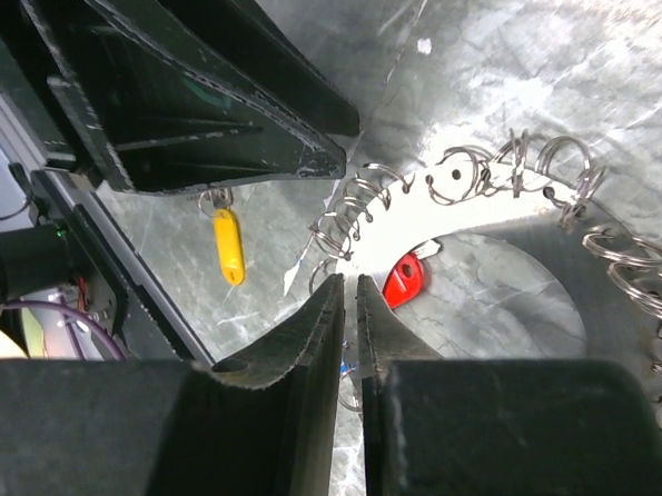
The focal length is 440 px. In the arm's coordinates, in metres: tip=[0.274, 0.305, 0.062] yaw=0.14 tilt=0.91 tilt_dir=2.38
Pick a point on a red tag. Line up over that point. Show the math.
Red tag: at (404, 283)
Spot straight below the gripper: (419, 257)
Gap right in the picture ≈ -0.007 m
Gap up in the picture ≈ -0.012 m
Picture right, in the arm's axes = (cos(yaw), sin(yaw)) = (cos(0.14), sin(0.14)) = (0.990, 0.140)
Picture up, in the arm's axes = (-sin(yaw), cos(yaw)) = (-0.140, 0.990)
Move = gap right × picture right + gap up × picture up = -0.007 × (0.990, 0.140) + (-0.012) × (-0.140, 0.990) = (-0.005, -0.013) m
Goal = tip + move = (0.274, 0.305) + (-0.005, -0.013) = (0.269, 0.292) m
Length of the move = √((-0.005)² + (-0.013)²) = 0.014 m
Lined up before moving (within 0.02 m)? 0.014 < 0.02, so yes
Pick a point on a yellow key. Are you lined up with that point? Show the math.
Yellow key: at (226, 226)
Spot straight below the gripper: (419, 257)
Gap right in the picture ≈ -0.136 m
Gap up in the picture ≈ -0.003 m
Picture right, in the arm's axes = (cos(yaw), sin(yaw)) = (cos(0.14), sin(0.14)) = (0.990, 0.140)
Picture up, in the arm's axes = (-sin(yaw), cos(yaw)) = (-0.140, 0.990)
Move = gap right × picture right + gap up × picture up = -0.136 × (0.990, 0.140) + (-0.003) × (-0.140, 0.990) = (-0.134, -0.022) m
Goal = tip + move = (0.274, 0.305) + (-0.134, -0.022) = (0.140, 0.283) m
Length of the move = √((-0.134)² + (-0.022)²) = 0.136 m
Lined up (within 0.02 m)? 0.136 ≥ 0.02, so no
